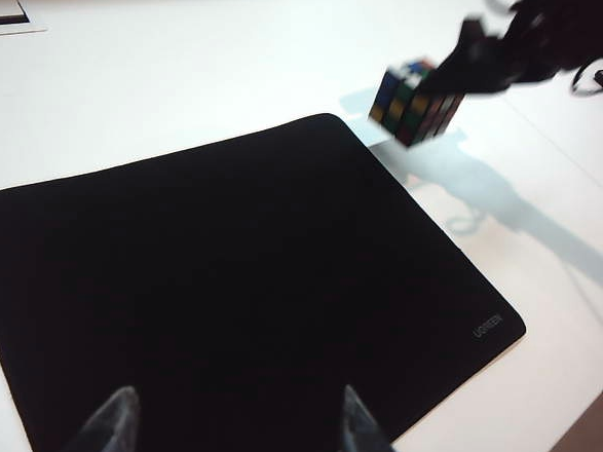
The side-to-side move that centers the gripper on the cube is 0.126 metres to the right.
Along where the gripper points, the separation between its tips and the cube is 0.361 metres.
